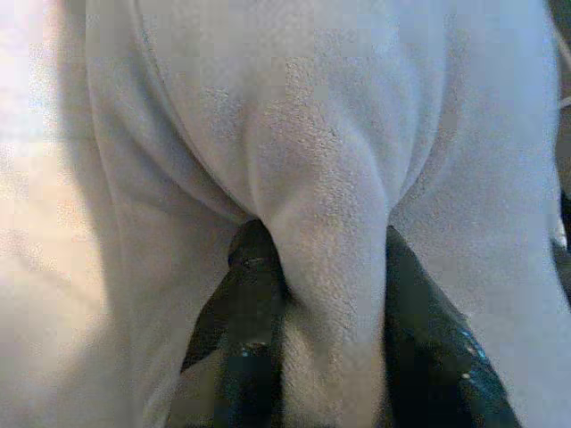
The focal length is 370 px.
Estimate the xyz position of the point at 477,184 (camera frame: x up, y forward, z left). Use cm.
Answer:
(0.9, 10.5, -5.4)

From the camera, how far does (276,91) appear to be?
0.209 feet

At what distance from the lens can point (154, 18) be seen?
0.251 ft

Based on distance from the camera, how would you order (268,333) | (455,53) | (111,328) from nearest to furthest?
(268,333) < (455,53) < (111,328)

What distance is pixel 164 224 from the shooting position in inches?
4.27

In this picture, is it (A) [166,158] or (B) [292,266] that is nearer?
(B) [292,266]

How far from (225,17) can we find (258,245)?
43mm

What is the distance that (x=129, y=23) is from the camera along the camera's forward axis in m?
0.082

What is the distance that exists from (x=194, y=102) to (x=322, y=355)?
54 millimetres

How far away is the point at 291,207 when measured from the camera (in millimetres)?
66

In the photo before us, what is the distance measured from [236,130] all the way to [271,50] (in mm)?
16

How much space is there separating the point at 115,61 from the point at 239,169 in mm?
46

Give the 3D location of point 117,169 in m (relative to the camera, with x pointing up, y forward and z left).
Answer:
(0.014, 0.108, 0.051)

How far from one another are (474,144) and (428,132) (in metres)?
0.025

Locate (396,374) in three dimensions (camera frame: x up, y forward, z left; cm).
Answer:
(-2.6, 6.0, -1.8)

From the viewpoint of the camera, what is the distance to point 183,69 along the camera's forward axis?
0.073 metres

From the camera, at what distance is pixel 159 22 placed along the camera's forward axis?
76mm

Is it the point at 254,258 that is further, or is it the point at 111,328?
the point at 111,328

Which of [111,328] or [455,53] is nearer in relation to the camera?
[455,53]

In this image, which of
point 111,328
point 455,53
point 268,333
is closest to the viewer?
point 268,333

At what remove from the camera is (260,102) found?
65 millimetres

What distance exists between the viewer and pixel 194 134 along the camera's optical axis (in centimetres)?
7.8
